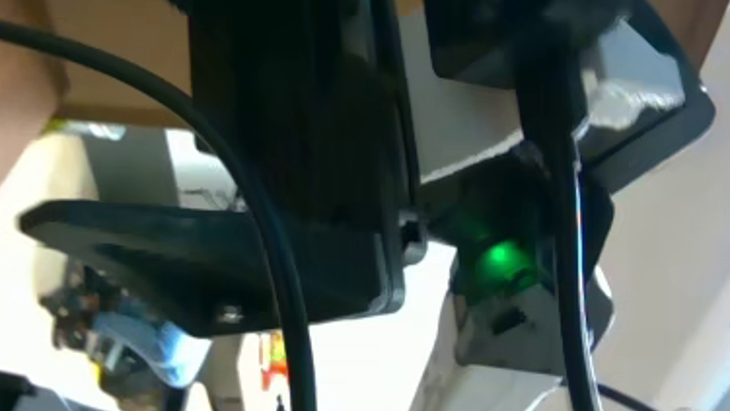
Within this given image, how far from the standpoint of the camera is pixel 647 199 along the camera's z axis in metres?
2.831

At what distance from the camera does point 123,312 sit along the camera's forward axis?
2.641 m

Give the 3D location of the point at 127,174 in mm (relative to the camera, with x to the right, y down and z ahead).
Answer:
(-1108, -145, 2884)

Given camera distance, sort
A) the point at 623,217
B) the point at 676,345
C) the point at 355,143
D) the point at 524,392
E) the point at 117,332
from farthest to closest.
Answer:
the point at 676,345, the point at 623,217, the point at 117,332, the point at 524,392, the point at 355,143

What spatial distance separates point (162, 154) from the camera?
2824 millimetres

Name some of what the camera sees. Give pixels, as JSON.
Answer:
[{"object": "strand", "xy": [302, 359]}]

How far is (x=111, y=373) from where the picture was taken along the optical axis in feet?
8.960

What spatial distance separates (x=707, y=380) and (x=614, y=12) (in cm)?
349.7

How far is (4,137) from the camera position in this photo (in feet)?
2.258

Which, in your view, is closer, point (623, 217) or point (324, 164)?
point (324, 164)

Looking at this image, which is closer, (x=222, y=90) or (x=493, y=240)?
(x=222, y=90)

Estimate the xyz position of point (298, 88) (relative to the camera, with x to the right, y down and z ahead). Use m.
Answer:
(-0.021, -0.035, 0.195)

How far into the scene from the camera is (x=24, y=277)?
2334mm

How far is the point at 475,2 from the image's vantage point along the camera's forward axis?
0.160 meters

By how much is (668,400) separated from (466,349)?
371.7 centimetres

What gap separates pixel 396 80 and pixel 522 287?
11.2 centimetres

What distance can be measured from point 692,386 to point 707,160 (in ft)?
4.134

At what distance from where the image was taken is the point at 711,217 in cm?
287.2
